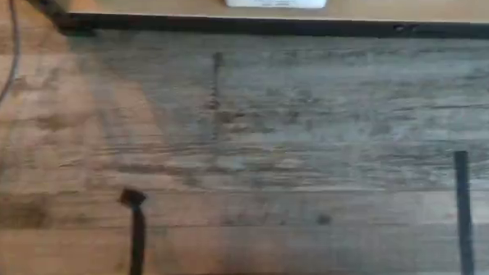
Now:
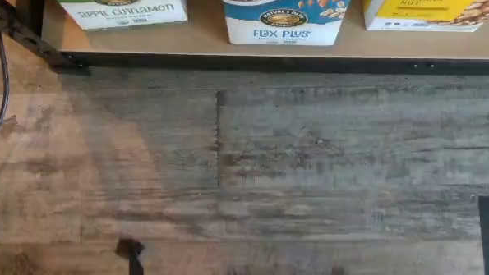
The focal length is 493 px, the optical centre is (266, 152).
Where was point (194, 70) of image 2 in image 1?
[192, 32]
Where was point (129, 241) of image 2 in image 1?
[132, 192]
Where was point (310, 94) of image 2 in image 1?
[302, 56]
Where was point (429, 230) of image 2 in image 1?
[408, 182]
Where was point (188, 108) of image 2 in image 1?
[187, 69]
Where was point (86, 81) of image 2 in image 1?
[92, 43]
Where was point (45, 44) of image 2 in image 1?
[56, 5]
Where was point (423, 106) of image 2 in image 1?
[405, 68]
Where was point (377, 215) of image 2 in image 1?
[361, 168]
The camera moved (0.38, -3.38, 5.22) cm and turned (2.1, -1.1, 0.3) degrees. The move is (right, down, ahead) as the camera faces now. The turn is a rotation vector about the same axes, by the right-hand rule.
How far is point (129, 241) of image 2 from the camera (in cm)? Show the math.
In image 1: (132, 192)
Lens distortion: small
Without the rotation = (132, 192) rotated by (-2.1, 1.1, -0.3) degrees = (142, 211)
Parallax in y = 211 - 241 = -30 px
Pixels from centre = 211 - 152 = 59 px
Depth = (focal length × move down - pixels from centre × move ahead) / parallax = (493 × (-3.38) - 59 × 5.22) / (-30) = (-1666.34 - 307.98) / (-30) = -1974.32 / (-30) = 65.8 cm
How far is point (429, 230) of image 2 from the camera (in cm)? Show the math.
In image 1: (408, 182)
Lens distortion: small
Without the rotation = (408, 182) rotated by (-2.1, 1.1, -0.3) degrees = (419, 200)
Parallax in y = 200 - 230 = -30 px
Pixels from centre = 200 - 152 = 48 px
Depth = (focal length × move down - pixels from centre × move ahead) / parallax = (493 × (-3.38) - 48 × 5.22) / (-30) = (-1666.34 - 250.56) / (-30) = -1916.9 / (-30) = 63.9 cm
